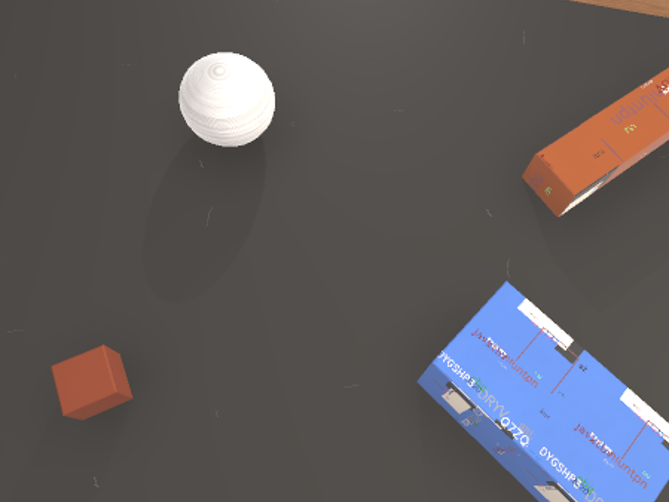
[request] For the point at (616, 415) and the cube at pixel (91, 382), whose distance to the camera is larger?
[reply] cube at pixel (91, 382)
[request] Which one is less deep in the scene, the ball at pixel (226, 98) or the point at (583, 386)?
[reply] point at (583, 386)
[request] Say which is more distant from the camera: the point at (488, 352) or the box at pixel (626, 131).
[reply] box at pixel (626, 131)
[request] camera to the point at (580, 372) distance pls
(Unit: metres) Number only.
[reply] 0.316
